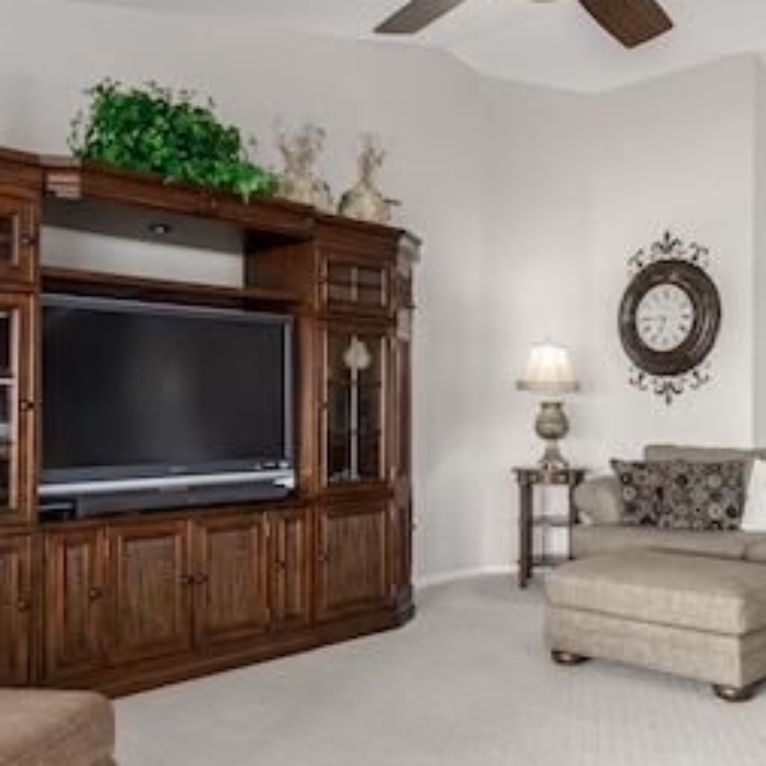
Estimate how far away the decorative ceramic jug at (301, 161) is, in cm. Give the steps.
Endpoints: (306, 122), (316, 209)
Actual span ≈ 40.1 cm
Span in pixels = √((316 − 306)² + (209 − 122)²) = 88 px
Focal length ≈ 990 px
Distance = focal length × actual span ÷ span in pixels = 990 × 40.1 ÷ 88 = 451.1 cm
